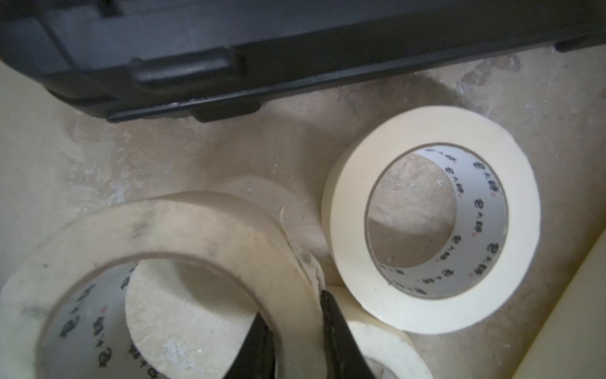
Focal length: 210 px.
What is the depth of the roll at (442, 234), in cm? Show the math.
Real size ≈ 11.6 cm
Endpoints: (386, 121), (484, 317)
Size in pixels = √((484 - 386)² + (317 - 121)²) = 219 px
Distance from the camera = focal length × real size / size in pixels = 210 × 11.6 / 219 = 11.1 cm
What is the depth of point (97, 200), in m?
0.144
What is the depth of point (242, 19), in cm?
7.3
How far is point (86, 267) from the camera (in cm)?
6.9
